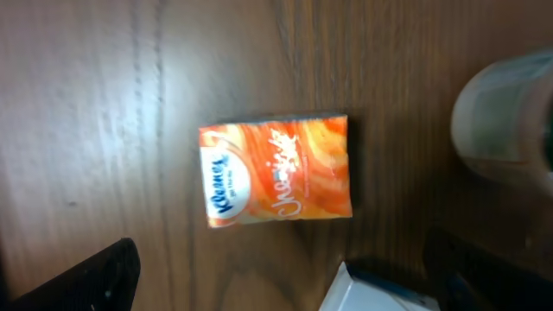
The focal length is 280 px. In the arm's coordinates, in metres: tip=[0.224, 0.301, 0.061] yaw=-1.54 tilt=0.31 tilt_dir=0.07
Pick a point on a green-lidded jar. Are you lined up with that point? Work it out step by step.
Green-lidded jar: pixel (510, 121)
Where the gripper would land: (275, 215)
Error right in the image ≈ 0.092 m
Error up in the image ≈ 0.046 m
Image right, in the arm's axes = (cos(yaw), sin(yaw)) = (cos(-1.54), sin(-1.54)) = (0.031, -1.000)
Image up, in the arm's axes = (-sin(yaw), cos(yaw)) = (1.000, 0.031)
Move = error right * image right + error up * image up = 0.092 * (0.031, -1.000) + 0.046 * (1.000, 0.031) = (0.049, -0.091) m
Target = tip + move = (0.224, 0.301) + (0.049, -0.091) = (0.273, 0.210) m
Length of the move = sqrt(0.049^2 + (-0.091)^2) = 0.103 m
Lined up (within 0.02 m)? 0.103 >= 0.02, so no
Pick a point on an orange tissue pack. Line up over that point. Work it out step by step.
Orange tissue pack: pixel (276, 169)
Where the gripper would land: (275, 215)
Error right in the image ≈ 0.001 m
Error up in the image ≈ 0.023 m
Image right, in the arm's axes = (cos(yaw), sin(yaw)) = (cos(-1.54), sin(-1.54)) = (0.031, -1.000)
Image up, in the arm's axes = (-sin(yaw), cos(yaw)) = (1.000, 0.031)
Move = error right * image right + error up * image up = 0.001 * (0.031, -1.000) + 0.023 * (1.000, 0.031) = (0.023, 0.000) m
Target = tip + move = (0.224, 0.301) + (0.023, 0.000) = (0.247, 0.301) m
Length of the move = sqrt(0.023^2 + 0.000^2) = 0.023 m
Already lined up (within 0.02 m)? 0.023 >= 0.02, so no
